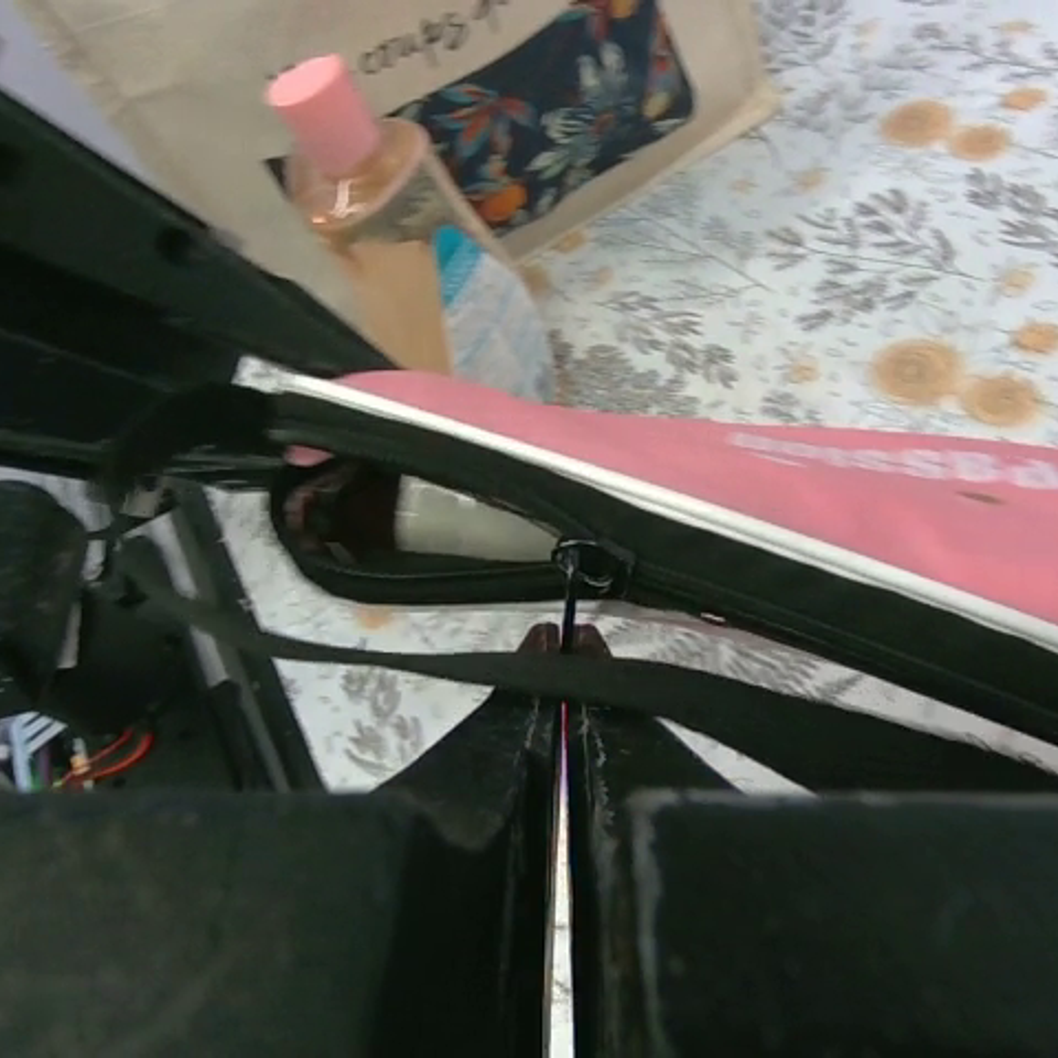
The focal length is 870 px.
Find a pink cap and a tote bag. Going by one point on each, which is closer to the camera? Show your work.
Pink cap: at (318, 100), depth ≈ 30.8 cm
Tote bag: at (556, 104), depth ≈ 44.0 cm
Compare the depths: 30.8 < 44.0
Answer: pink cap
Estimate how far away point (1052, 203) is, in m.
0.428
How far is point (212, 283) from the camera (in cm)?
17.6
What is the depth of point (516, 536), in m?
0.147
